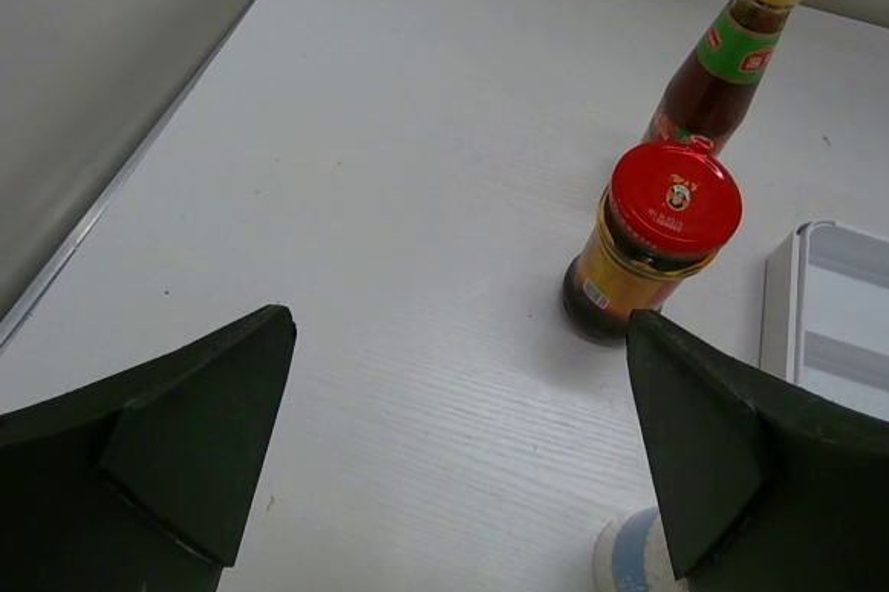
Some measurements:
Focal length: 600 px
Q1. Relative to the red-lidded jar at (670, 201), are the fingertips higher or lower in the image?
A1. lower

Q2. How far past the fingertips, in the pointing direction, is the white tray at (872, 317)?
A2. 5.8 in

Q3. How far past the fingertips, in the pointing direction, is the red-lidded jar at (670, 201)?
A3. 4.8 in

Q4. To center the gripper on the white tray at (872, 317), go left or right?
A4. right

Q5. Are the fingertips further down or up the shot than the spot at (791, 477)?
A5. up

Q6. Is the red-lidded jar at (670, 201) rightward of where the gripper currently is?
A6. yes

